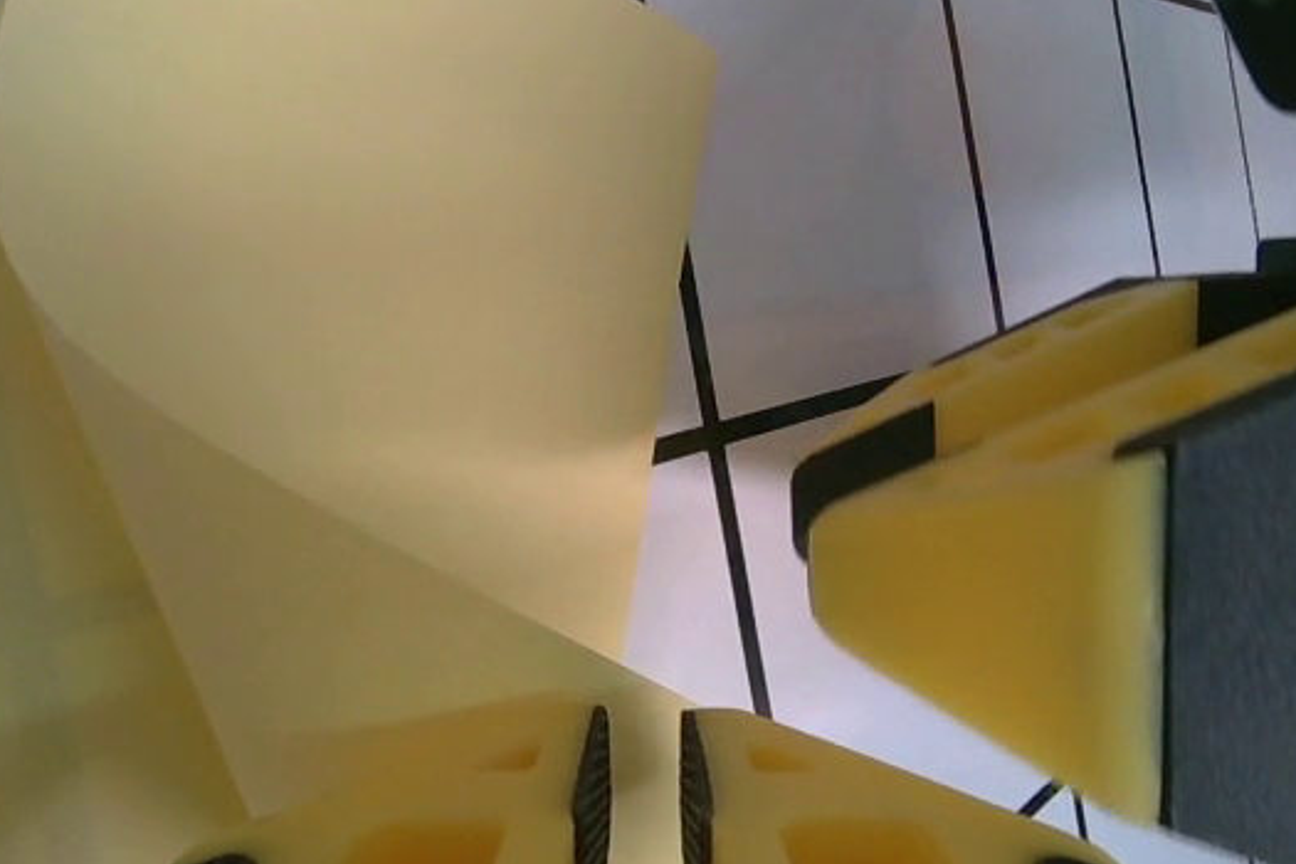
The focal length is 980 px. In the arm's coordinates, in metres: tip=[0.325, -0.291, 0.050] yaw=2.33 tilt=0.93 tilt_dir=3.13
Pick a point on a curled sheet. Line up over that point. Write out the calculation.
Curled sheet: pixel (341, 243)
Where the gripper would land: (433, 703)
Offset right in the image: about -0.015 m
Offset up in the image: about 0.057 m
Image right, in the arm's axes = (cos(yaw), sin(yaw)) = (cos(2.33), sin(2.33)) = (-0.688, 0.725)
Image up, in the arm's axes = (-sin(yaw), cos(yaw)) = (-0.725, -0.688)
Move = offset right * image right + offset up * image up = -0.015 * (-0.688, 0.725) + 0.057 * (-0.725, -0.688) = (-0.031, -0.050) m
New position = tip + move = (0.325, -0.291) + (-0.031, -0.050) = (0.294, -0.341) m
Distance to move = sqrt((-0.031)^2 + (-0.050)^2) = 0.059 m
Already lined up (within 0.02 m)? 0.059 >= 0.02, so no
